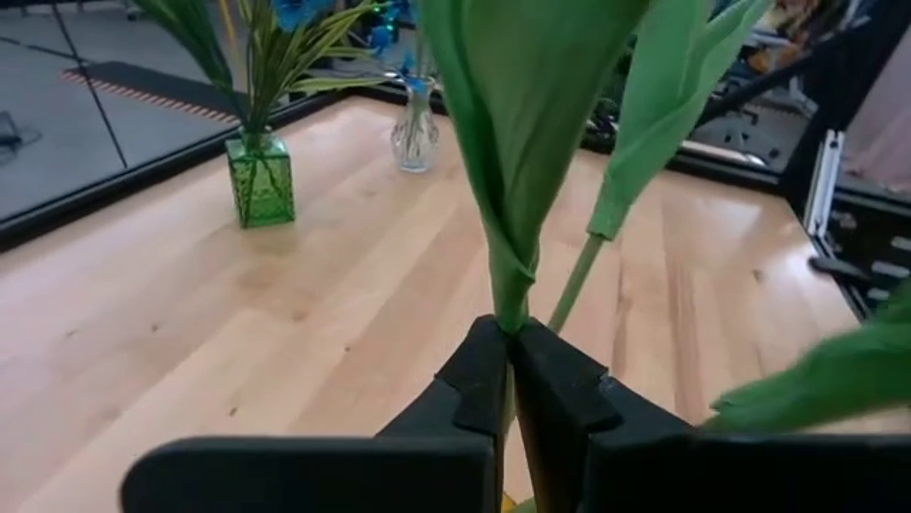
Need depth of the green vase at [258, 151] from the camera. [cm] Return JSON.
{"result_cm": 44.4}
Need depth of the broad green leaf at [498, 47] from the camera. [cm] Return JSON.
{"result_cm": 8.1}
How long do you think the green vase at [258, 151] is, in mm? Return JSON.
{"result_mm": 87}
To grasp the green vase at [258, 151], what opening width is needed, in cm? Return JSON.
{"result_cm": 5.3}
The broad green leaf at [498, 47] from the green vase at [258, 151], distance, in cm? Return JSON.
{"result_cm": 42.0}
